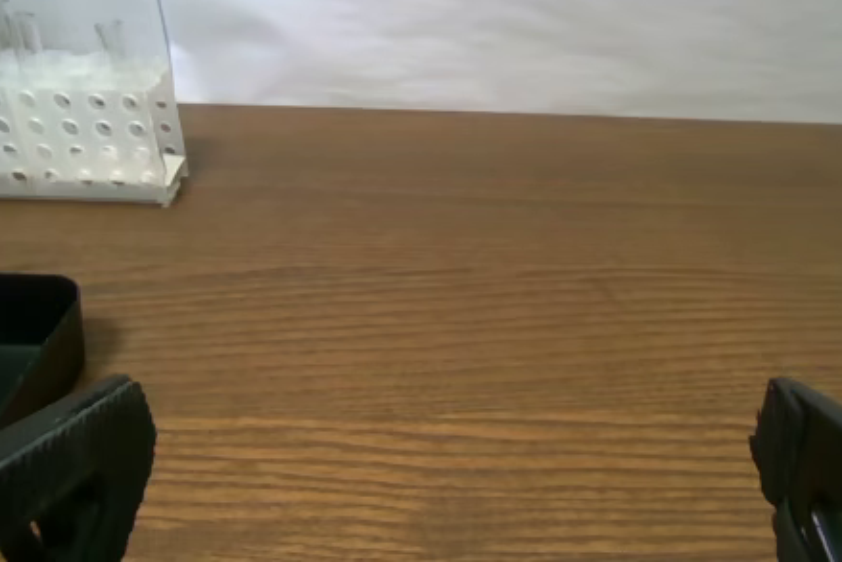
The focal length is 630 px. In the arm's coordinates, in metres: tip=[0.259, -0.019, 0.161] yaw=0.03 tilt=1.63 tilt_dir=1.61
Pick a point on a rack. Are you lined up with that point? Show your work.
Rack: at (29, 135)
Going straight down, the gripper lands: below the image
Offset right in the image ≈ -0.298 m
Offset up in the image ≈ 0.293 m
Image right, in the arm's axes = (cos(yaw), sin(yaw)) = (cos(0.03), sin(0.03)) = (1.000, 0.030)
Image up, in the arm's axes = (-sin(yaw), cos(yaw)) = (-0.030, 1.000)
Move = offset right × image right + offset up × image up = -0.298 × (1.000, 0.030) + 0.293 × (-0.030, 1.000) = (-0.307, 0.284) m
Target = tip + move = (0.259, -0.019) + (-0.307, 0.284) = (-0.048, 0.265) m
Length of the move = √((-0.307)² + 0.284²) = 0.418 m
Lined up (within 0.02 m)? 0.418 ≥ 0.02, so no
